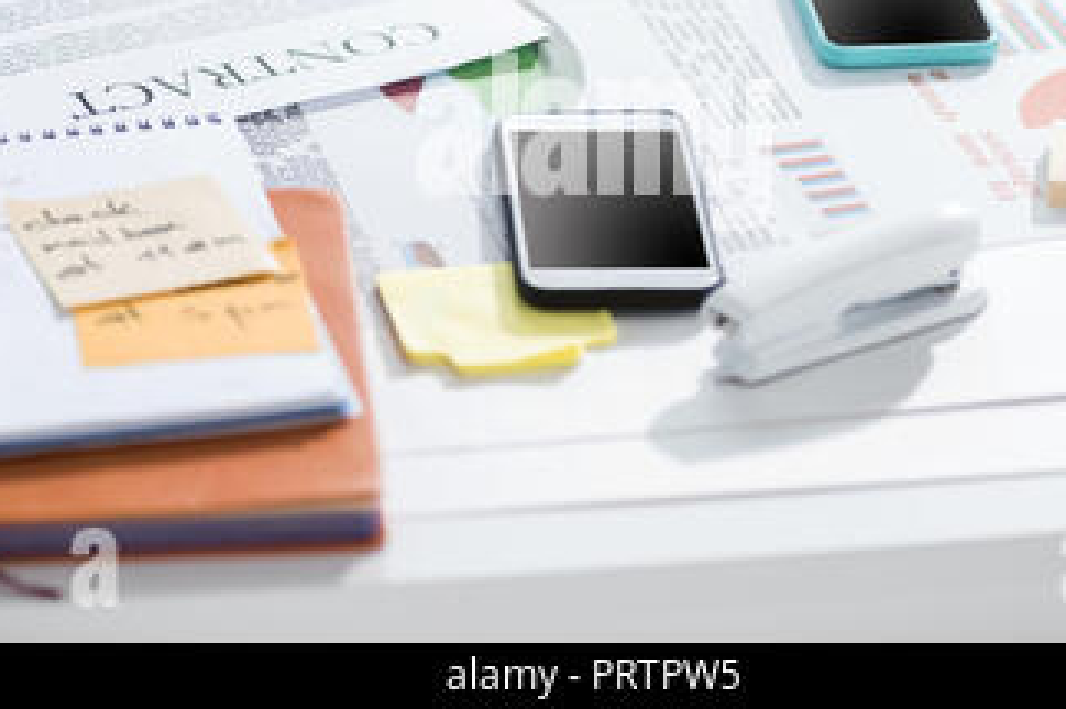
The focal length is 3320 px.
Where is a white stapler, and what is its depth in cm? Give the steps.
Pixel: (846, 295)
Edge pixels: (717, 344), (978, 245)
Apparent span = √((978 − 717)² + (344 − 245)²) = 279 px
True span ≈ 8.8 cm
Depth = focal length × true span ÷ apparent span = 3320 × 8.8 ÷ 279 = 104.7 cm
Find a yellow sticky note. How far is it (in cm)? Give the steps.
Pixel: (136, 242)
Edge pixels: (18, 242), (259, 239)
Apparent span = √((259 − 18)² + (242 − 239)²) = 241 px
True span ≈ 7.7 cm
Depth = focal length × true span ÷ apparent span = 3320 × 7.7 ÷ 241 = 106.1 cm
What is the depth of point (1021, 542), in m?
0.992
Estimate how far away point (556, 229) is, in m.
1.090
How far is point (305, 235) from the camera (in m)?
1.084
